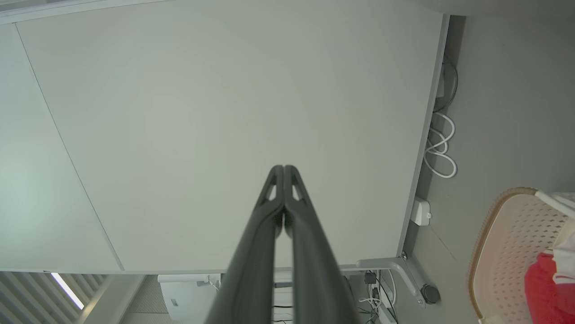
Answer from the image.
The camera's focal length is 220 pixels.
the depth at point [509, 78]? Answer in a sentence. The range from the camera to point [509, 78] is 0.468 m.
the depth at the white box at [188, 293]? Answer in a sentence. The range from the camera to the white box at [188, 293] is 1.063 m.
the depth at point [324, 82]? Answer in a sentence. The range from the camera to point [324, 82] is 0.620 m.
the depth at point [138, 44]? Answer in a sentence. The range from the camera to point [138, 44] is 0.574 m.
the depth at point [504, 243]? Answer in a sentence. The range from the camera to point [504, 243] is 0.386 m.
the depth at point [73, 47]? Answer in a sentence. The range from the camera to point [73, 47] is 0.570 m.
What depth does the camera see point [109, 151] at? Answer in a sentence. From where the picture was taken, point [109, 151] is about 0.700 m away.
